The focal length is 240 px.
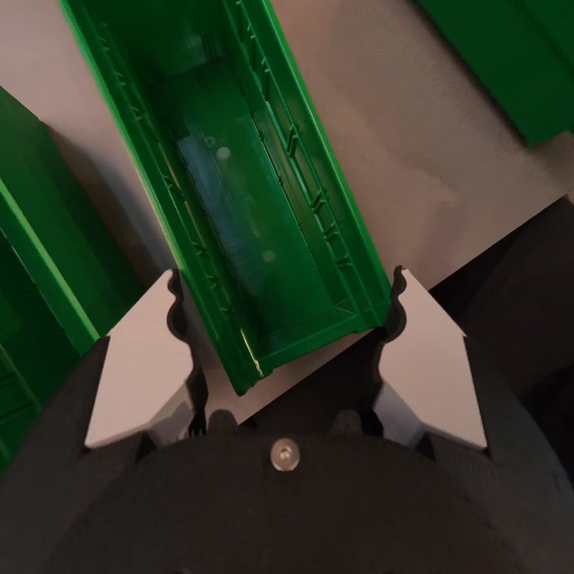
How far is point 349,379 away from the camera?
247mm

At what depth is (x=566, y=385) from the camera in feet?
0.799

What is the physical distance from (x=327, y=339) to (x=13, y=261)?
279 millimetres

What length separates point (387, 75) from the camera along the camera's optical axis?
243 millimetres

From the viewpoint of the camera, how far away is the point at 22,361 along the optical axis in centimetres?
17.8

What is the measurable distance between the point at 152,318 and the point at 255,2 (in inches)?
7.17

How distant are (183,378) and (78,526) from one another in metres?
0.032

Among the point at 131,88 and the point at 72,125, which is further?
the point at 72,125

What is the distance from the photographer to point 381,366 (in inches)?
2.82

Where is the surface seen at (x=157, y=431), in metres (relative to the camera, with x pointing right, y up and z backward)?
(-0.032, -0.036, -0.060)

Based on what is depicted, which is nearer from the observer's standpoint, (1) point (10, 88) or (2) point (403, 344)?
(2) point (403, 344)

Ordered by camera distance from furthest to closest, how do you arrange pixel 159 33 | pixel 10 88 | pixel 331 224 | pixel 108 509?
pixel 10 88, pixel 159 33, pixel 331 224, pixel 108 509

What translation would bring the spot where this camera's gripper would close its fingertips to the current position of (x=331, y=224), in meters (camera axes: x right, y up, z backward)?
(0.029, 0.026, -0.009)

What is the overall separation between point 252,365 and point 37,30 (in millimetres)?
355

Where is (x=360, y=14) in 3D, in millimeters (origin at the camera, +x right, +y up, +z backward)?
(74, 272, -240)

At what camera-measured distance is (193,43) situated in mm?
201

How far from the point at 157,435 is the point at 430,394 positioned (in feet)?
0.234

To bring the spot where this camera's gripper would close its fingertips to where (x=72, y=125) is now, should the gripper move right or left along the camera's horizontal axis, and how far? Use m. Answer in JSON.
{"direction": "left", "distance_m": 0.198}

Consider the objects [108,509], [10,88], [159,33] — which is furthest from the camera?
[10,88]

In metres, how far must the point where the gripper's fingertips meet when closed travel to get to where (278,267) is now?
0.070

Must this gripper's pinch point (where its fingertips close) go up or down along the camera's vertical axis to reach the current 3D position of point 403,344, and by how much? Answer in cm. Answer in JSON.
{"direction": "down", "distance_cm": 3.4}

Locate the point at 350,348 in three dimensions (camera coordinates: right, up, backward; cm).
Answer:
(6.5, -6.2, -24.6)

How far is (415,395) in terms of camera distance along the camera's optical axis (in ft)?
0.209

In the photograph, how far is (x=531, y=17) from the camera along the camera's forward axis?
0.187 m

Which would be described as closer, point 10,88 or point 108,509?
point 108,509

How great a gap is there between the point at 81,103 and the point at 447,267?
38.6 centimetres

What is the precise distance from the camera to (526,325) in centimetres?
25.9
